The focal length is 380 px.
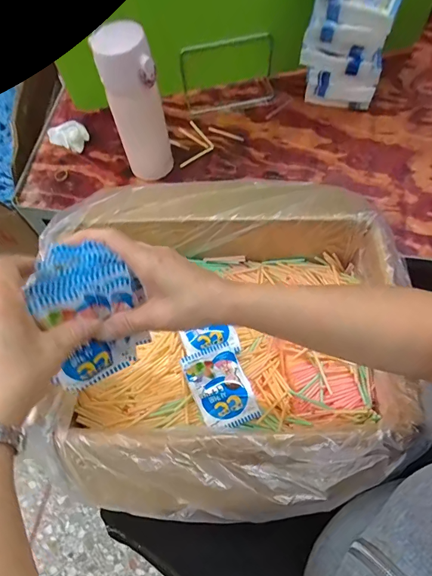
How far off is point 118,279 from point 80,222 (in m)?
0.22

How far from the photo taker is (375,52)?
614 mm

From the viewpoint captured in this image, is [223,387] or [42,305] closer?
[42,305]

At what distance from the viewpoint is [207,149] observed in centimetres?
67.0

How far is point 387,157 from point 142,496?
61.9 cm

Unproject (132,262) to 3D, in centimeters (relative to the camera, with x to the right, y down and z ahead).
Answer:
(-6.9, -1.9, 32.9)

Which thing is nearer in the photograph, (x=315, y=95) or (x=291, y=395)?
(x=291, y=395)

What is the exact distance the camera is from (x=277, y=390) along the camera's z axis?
1.591 feet

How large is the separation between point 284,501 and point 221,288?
8.53 inches

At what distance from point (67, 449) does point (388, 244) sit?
439 millimetres

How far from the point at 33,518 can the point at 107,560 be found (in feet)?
0.75

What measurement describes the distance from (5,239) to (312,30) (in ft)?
2.21

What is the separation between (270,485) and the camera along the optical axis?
36.3 centimetres

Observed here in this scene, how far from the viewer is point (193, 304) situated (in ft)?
1.07

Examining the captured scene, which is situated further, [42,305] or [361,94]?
[361,94]

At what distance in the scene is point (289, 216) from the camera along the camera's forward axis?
0.51 m

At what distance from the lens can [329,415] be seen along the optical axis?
0.45 m

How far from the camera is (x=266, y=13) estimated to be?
2.364 feet

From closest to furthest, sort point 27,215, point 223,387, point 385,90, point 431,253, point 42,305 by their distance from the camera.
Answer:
point 42,305 → point 223,387 → point 431,253 → point 27,215 → point 385,90

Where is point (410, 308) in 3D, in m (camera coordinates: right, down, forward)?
(0.157, 0.018, 0.303)

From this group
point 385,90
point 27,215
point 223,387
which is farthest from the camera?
point 385,90

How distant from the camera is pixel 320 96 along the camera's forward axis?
0.69 metres

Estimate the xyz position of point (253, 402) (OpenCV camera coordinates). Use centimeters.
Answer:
(4.7, 14.4, 46.3)
